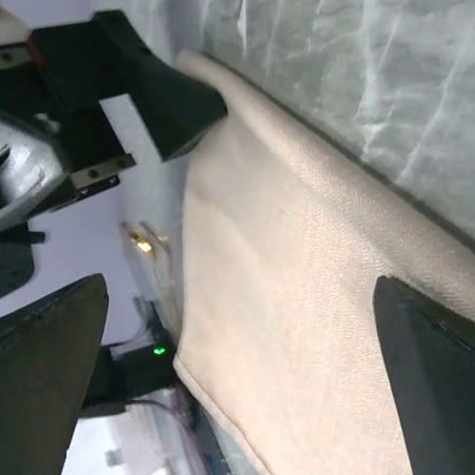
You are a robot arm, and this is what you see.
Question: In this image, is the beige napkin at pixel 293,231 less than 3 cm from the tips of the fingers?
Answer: No.

